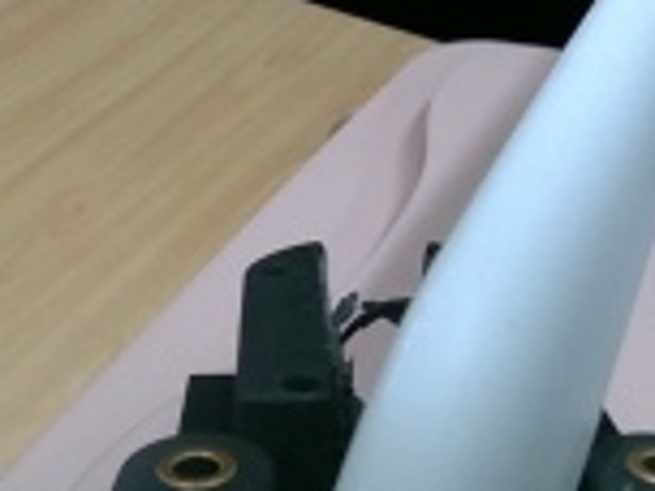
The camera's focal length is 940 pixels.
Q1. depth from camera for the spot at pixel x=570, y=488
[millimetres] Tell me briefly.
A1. Maybe 76 millimeters.

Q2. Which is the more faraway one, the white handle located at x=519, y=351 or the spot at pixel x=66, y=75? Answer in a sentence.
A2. The spot at pixel x=66, y=75 is the more distant one.

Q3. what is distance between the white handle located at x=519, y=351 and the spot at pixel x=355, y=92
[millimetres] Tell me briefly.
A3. Around 455 millimeters.

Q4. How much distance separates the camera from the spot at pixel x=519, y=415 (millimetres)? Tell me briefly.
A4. Maybe 72 millimeters.

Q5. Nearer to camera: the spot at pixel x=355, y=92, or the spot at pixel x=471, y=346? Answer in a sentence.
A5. The spot at pixel x=471, y=346 is in front.

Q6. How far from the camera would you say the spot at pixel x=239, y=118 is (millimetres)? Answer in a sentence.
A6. The spot at pixel x=239, y=118 sits about 492 millimeters away.

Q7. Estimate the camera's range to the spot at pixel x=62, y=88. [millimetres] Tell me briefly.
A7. 500 millimeters.

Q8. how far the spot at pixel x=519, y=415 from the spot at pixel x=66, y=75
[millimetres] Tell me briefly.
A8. Around 476 millimeters.

